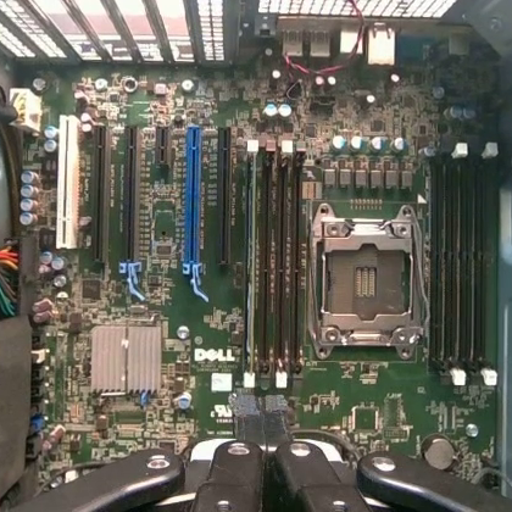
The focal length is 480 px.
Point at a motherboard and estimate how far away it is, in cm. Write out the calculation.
Position in the image: (244, 226)
Edges: (40, 259), (494, 257)
Apparent size = √((494 − 40)² + (259 − 257)²) = 454 px
Physical size ≈ 30.3 cm
Distance from the camera = focal length × physical size / apparent size = 480 × 30.3 / 454 = 32.0 cm
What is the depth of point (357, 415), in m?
0.32
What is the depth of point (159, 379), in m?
0.31
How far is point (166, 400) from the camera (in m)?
0.32
